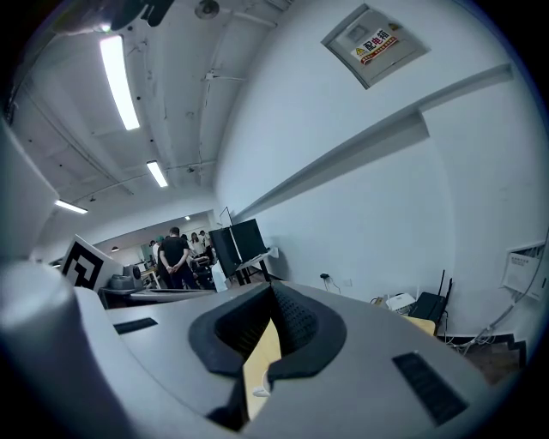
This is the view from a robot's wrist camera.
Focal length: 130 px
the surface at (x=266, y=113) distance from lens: 114.6 centimeters
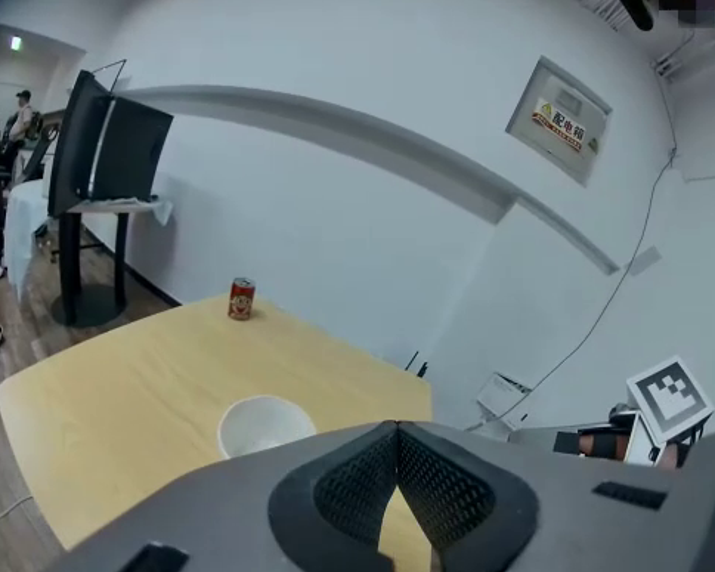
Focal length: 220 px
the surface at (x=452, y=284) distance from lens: 100.8 centimeters
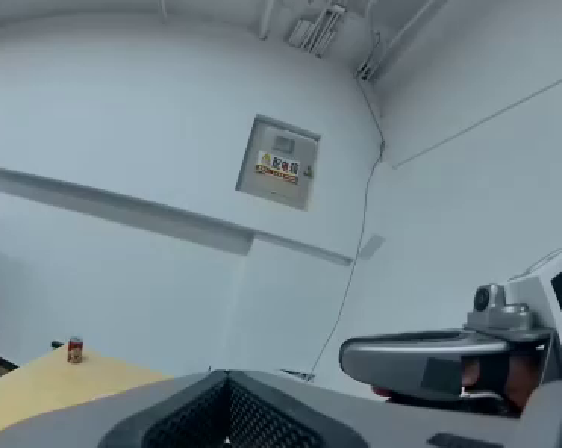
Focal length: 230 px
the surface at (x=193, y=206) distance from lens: 122.5 centimeters
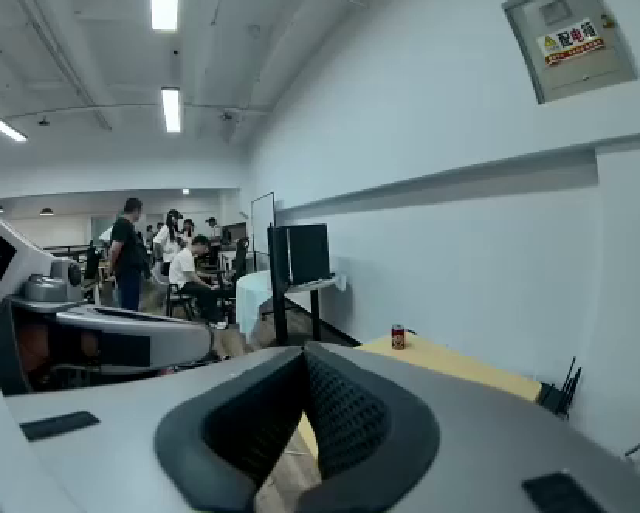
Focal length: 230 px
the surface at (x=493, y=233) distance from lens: 106.9 centimeters
